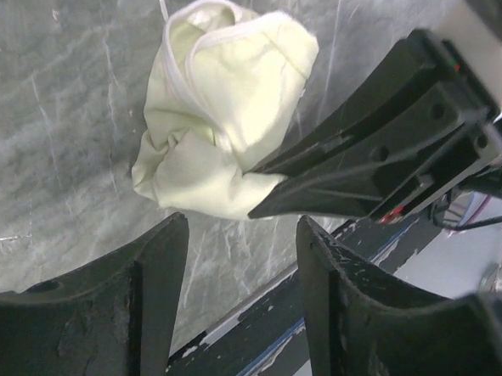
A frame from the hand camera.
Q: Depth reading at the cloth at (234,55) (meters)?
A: Around 0.190 m.
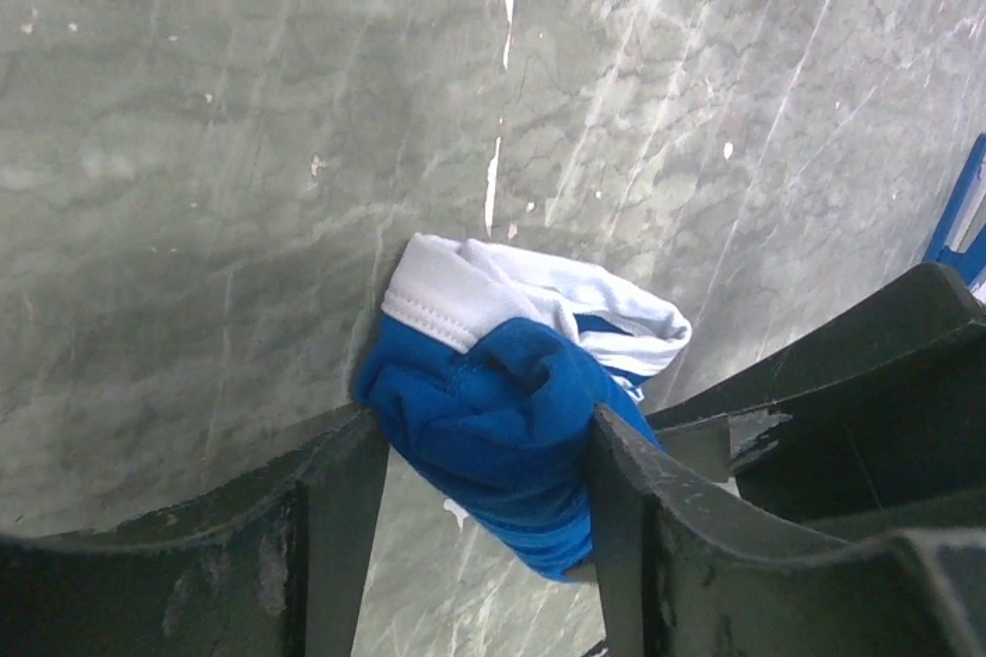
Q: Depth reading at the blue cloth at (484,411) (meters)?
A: Around 0.137 m.
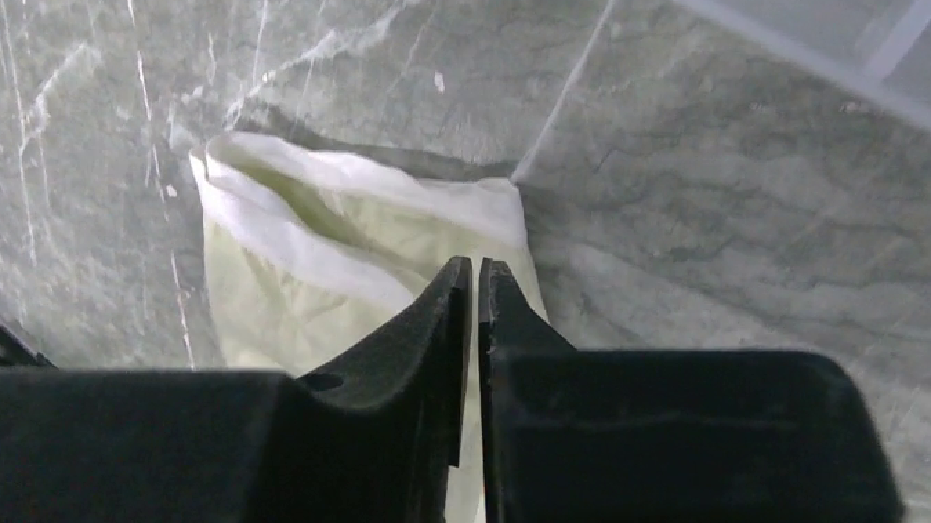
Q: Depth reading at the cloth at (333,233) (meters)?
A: Around 0.206 m.
